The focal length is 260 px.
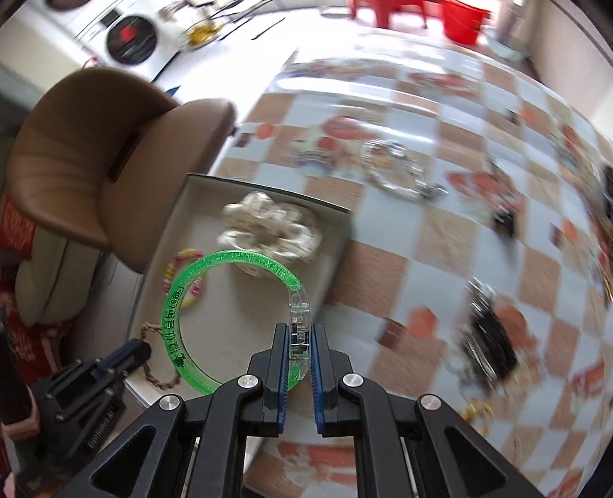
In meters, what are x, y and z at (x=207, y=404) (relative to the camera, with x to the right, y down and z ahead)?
(-0.031, 0.048, 0.065)

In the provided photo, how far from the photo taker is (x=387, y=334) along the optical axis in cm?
22.6

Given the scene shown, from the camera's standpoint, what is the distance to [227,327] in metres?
0.257

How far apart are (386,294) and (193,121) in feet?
1.985

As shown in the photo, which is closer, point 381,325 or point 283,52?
point 381,325

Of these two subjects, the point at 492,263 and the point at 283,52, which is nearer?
the point at 492,263

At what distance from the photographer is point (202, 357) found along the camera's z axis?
0.255m

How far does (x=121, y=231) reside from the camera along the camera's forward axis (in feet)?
1.711

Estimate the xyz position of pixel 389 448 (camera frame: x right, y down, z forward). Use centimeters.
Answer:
(2.0, 4.7, 4.5)

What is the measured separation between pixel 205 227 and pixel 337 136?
0.646 ft

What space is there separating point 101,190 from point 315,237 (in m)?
0.772

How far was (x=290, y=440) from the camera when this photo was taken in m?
0.215

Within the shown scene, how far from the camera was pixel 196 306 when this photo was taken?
10.69 inches

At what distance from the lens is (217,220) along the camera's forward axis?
11.52 inches

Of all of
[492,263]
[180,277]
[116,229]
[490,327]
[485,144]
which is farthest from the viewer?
[116,229]

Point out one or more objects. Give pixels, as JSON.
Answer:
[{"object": "green bangle", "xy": [230, 317]}]

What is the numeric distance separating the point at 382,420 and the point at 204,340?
25.2 cm

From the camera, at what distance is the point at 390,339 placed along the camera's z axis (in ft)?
0.733
